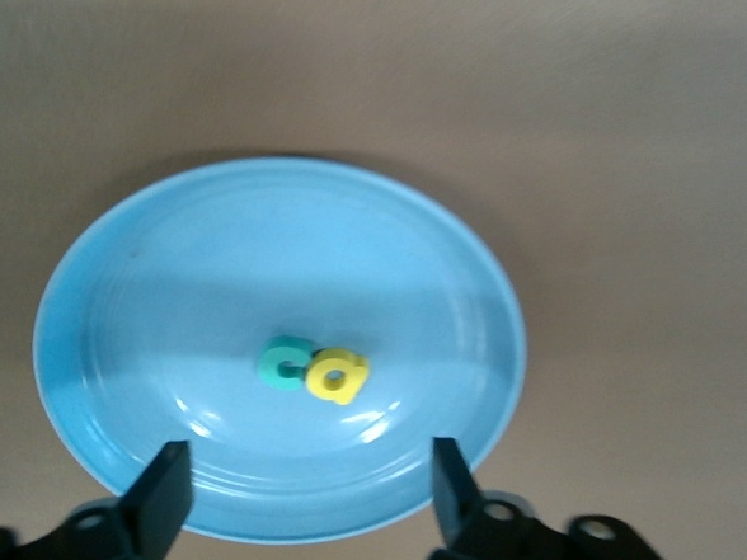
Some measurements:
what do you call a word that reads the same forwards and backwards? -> it's called a palindrome.
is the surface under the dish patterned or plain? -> plain, no obvious pattern
In the gripper's own coordinates, how far up or down is the blue plate at (125, 280) from its approach axis? Report lengths in inches. Format: JSON Use signs: + is up. -> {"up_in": 2}
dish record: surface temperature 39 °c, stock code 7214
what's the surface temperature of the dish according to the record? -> the record gives its surface temperature as 39 °c.
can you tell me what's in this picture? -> a blue oval-looking plate sits on a plain brownish surface with a teal and a yellow letter-like piece on it, and two black gripper fingers poke in at the bottom.
